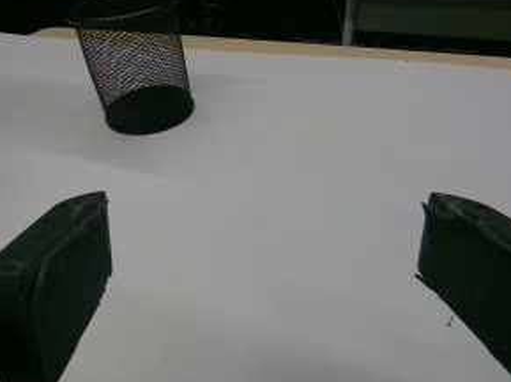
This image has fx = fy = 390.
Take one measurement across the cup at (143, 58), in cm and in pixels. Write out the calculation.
True size: about 7.4 cm
Edges: (89, 67), (182, 53)
Size in the image = sqrt((182 - 89)^2 + (67 - 53)^2) = 94 px
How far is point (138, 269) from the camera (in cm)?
21.8
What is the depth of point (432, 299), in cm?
18.8
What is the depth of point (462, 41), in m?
1.57
